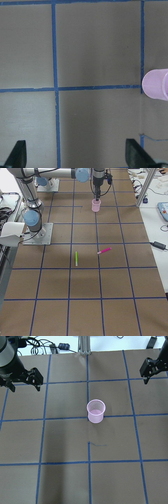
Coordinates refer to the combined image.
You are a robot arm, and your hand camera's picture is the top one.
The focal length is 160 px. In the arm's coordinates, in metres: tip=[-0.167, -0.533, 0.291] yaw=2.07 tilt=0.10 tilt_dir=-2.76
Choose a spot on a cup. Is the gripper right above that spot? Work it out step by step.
Cup: pixel (159, 86)
Going straight down, the gripper lands at: (66, 103)
Offset right in the image ≈ 0.213 m
Offset up in the image ≈ 0.047 m
Image right, in the arm's axes = (cos(yaw), sin(yaw)) = (cos(2.07), sin(2.07)) = (-0.479, 0.878)
Image up, in the arm's axes = (-sin(yaw), cos(yaw)) = (-0.878, -0.479)
Move = offset right × image right + offset up × image up = 0.213 × (-0.479, 0.878) + 0.047 × (-0.878, -0.479) = (-0.143, 0.165) m
New position = tip + move = (-0.167, -0.533) + (-0.143, 0.165) = (-0.310, -0.368) m
Distance to move = √((-0.143)² + 0.165²) = 0.218 m
Lined up (within 0.02 m)? 0.218 ≥ 0.02, so no
